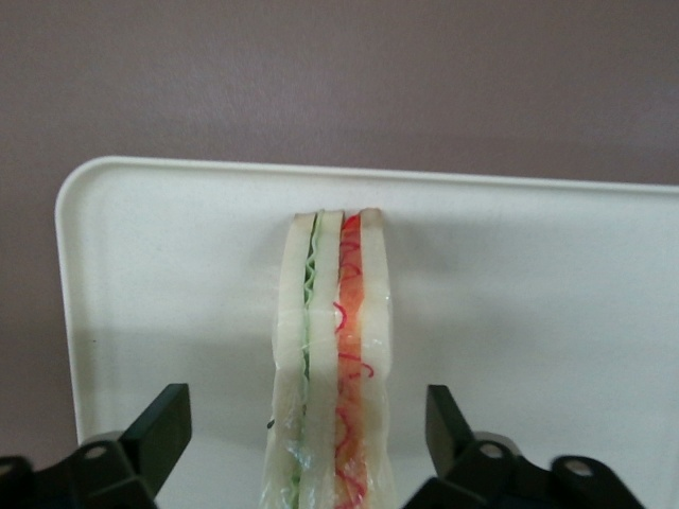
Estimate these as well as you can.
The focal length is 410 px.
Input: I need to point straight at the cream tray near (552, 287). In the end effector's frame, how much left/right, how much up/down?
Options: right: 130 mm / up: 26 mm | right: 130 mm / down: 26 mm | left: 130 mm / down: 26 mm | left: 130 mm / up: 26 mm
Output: right: 130 mm / up: 26 mm
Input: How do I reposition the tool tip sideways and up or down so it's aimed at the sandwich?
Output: Right: 10 mm / up: 14 mm
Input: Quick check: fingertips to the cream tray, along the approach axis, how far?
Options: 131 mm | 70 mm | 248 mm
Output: 70 mm
